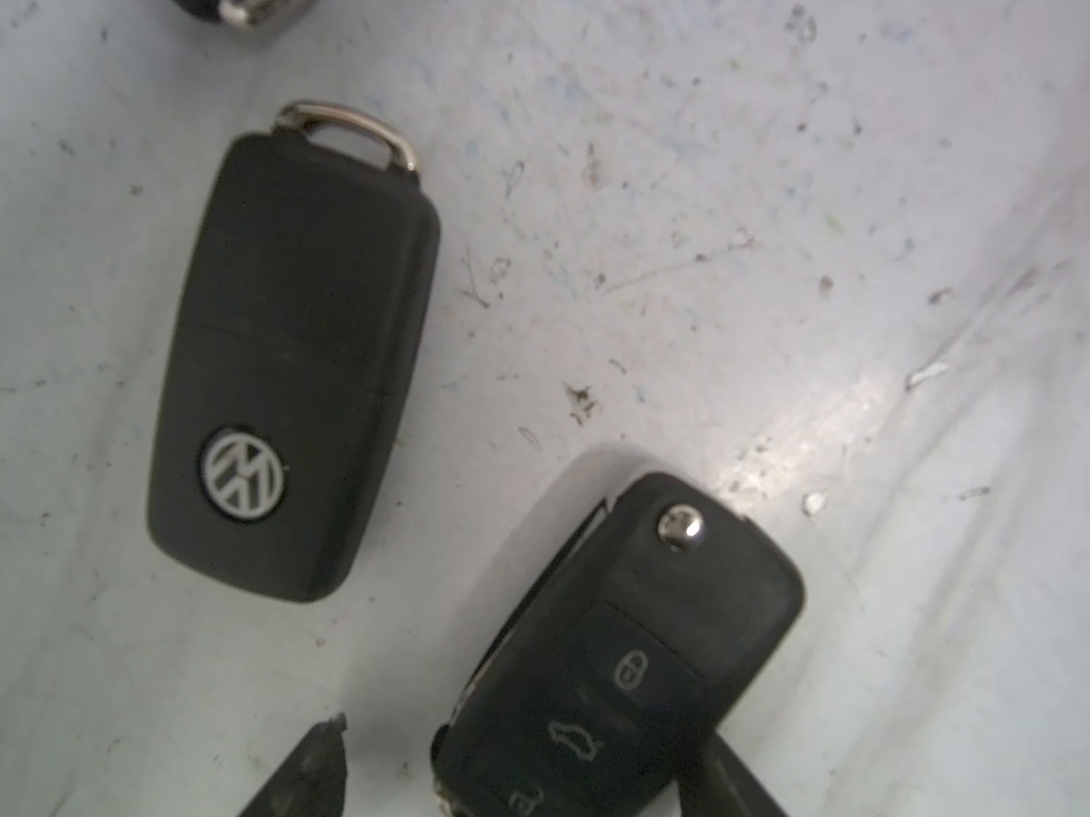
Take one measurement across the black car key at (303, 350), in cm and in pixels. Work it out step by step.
Real size ≈ 3.3 cm
Endpoints: (178, 322), (410, 375)
Size in pixels = √((410 - 178)² + (375 - 322)²) = 238 px
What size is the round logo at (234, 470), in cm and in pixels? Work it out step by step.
Real size ≈ 1.3 cm
Endpoints: (204, 450), (279, 500)
Size in pixels = √((279 - 204)² + (500 - 450)²) = 90 px
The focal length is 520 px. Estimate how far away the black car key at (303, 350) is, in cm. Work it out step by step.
Depth = focal length · real size / size in pixels = 520 · 3.3 / 238 = 7.2 cm
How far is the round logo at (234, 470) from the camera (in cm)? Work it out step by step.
Depth = focal length · real size / size in pixels = 520 · 1.3 / 90 = 7.5 cm
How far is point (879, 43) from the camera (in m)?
0.074
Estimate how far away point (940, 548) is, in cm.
8.5
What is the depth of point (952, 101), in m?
0.075
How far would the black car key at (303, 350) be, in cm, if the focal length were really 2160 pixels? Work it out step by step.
Depth = focal length · real size / size in pixels = 2160 · 3.3 / 238 = 29.9 cm
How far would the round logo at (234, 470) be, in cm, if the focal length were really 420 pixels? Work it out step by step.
Depth = focal length · real size / size in pixels = 420 · 1.3 / 90 = 6.1 cm
